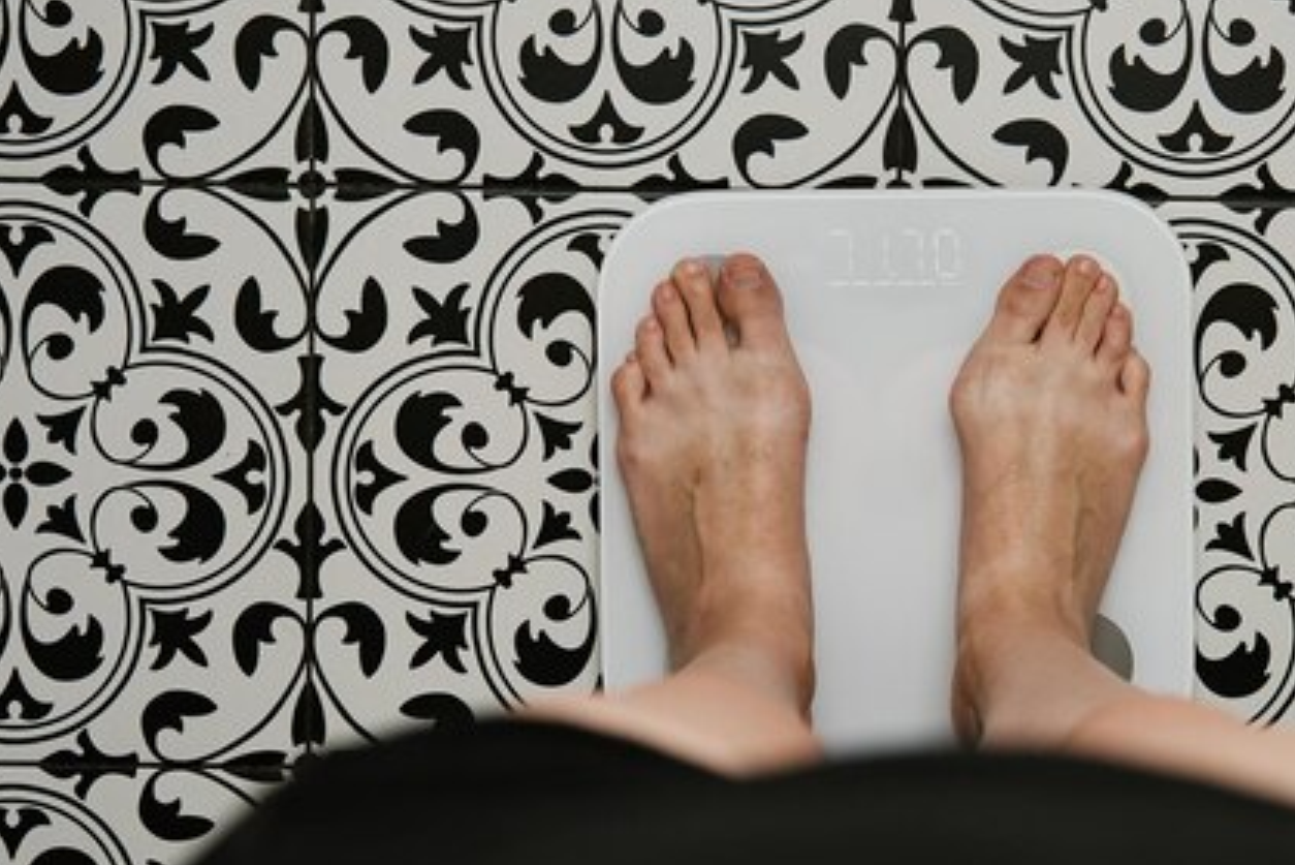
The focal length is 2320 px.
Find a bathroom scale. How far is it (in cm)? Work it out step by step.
Position in the image: (903, 429)
Opposite edges: (828, 193), (952, 739)
Apparent span = sqrt((952 - 828)^2 + (739 - 193)^2) = 560 px
True span: about 26.6 cm
Depth = focal length * true span / apparent span = 2320 * 26.6 / 560 = 110.2 cm
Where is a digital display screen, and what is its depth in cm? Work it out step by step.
Position in the image: (896, 255)
Opposite edges: (828, 258), (961, 255)
Apparent span = sqrt((961 - 828)^2 + (258 - 255)^2) = 133 px
True span: about 6.3 cm
Depth = focal length * true span / apparent span = 2320 * 6.3 / 133 = 109.9 cm
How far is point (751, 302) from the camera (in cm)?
110.0
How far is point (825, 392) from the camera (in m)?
1.106
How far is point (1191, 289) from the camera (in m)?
1.103
